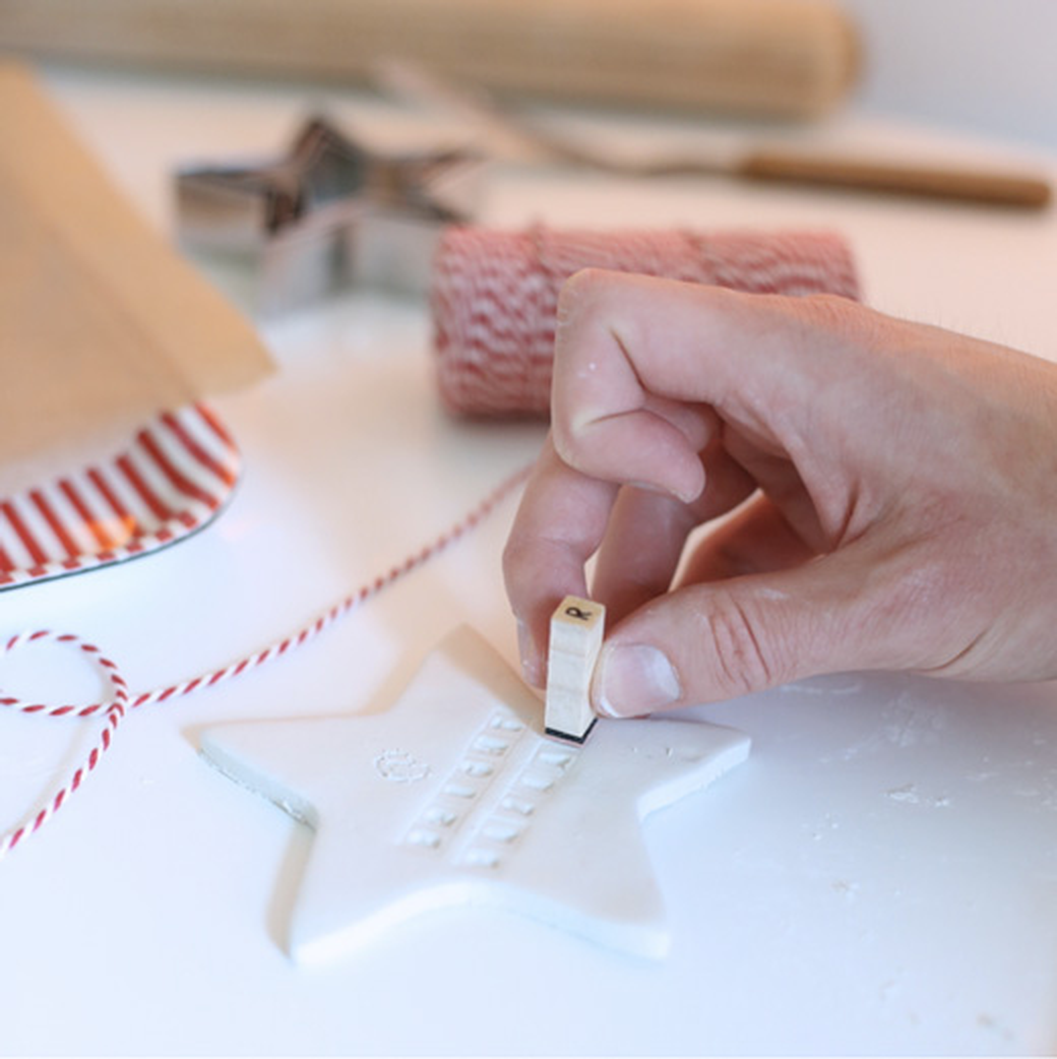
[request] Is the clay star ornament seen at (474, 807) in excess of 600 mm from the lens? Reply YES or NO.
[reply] NO
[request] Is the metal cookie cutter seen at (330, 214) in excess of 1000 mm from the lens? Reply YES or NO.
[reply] NO
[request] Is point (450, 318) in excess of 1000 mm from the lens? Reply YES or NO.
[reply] NO
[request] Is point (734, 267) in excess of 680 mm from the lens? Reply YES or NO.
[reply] NO
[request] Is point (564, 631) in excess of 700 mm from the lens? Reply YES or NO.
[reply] NO
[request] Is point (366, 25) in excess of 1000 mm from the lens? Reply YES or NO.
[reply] NO
